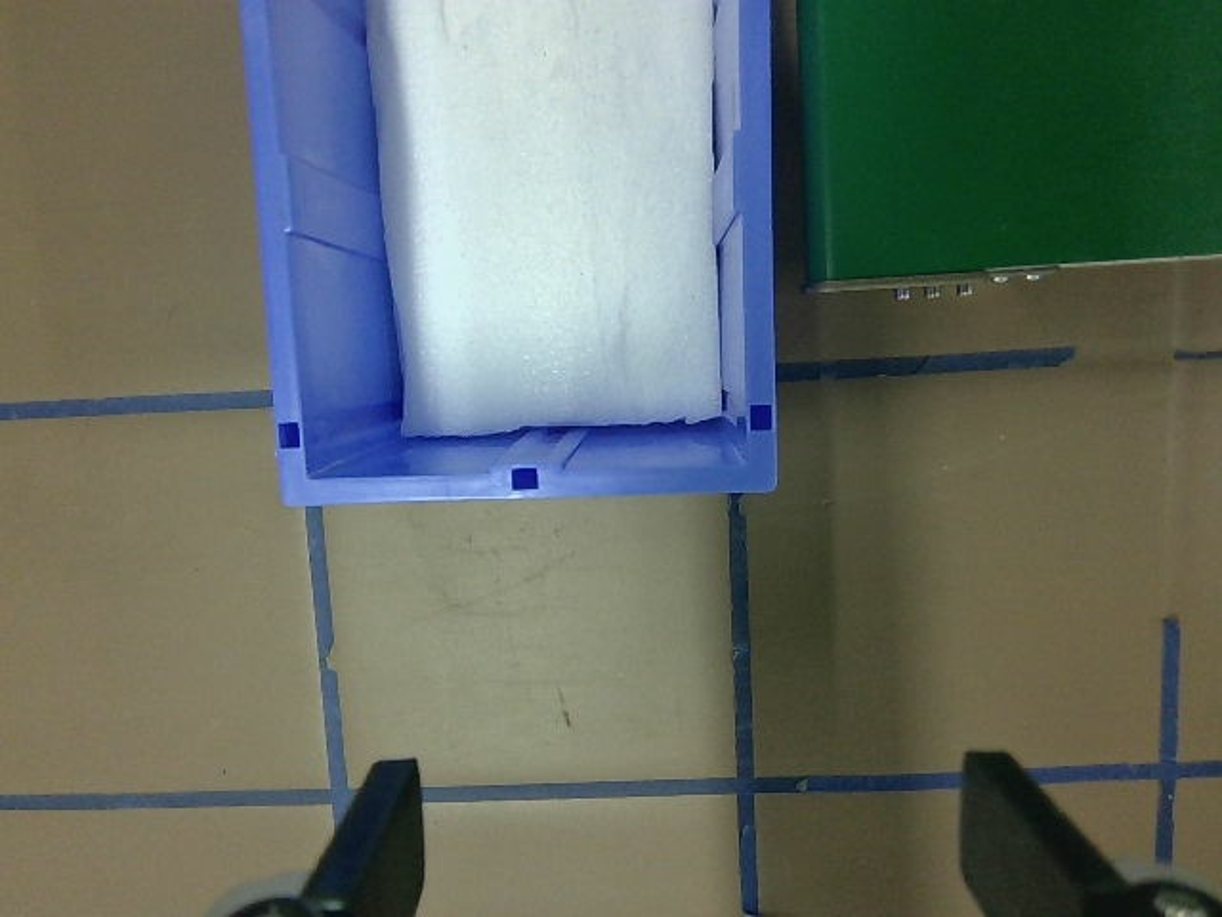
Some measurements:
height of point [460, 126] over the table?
About 3.4 centimeters

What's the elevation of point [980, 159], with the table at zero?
About 7.3 centimeters

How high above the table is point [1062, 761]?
About 0.0 centimeters

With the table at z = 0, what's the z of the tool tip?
About 33.6 centimeters

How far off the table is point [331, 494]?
About 14.1 centimeters

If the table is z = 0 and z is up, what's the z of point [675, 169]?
About 3.4 centimeters

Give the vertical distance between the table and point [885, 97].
About 7.3 centimeters

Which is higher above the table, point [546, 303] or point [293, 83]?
Point [293, 83]

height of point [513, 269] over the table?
About 3.4 centimeters

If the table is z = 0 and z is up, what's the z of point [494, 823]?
About 0.0 centimeters

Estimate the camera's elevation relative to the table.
About 48.8 centimeters

